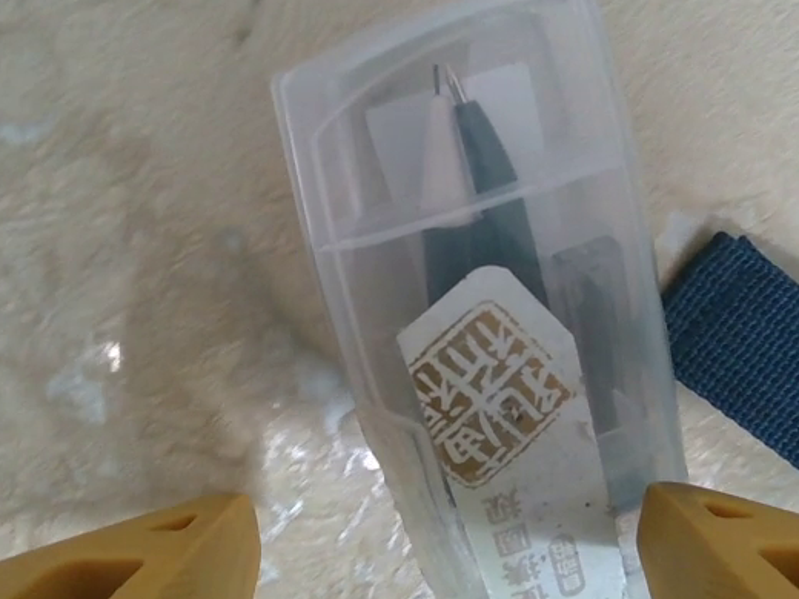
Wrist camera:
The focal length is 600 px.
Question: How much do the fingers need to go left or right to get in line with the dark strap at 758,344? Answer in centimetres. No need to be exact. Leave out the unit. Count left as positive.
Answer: -5

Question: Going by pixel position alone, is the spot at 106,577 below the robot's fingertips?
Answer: yes

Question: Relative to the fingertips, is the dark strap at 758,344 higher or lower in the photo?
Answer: higher

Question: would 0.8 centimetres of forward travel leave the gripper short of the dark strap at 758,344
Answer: yes

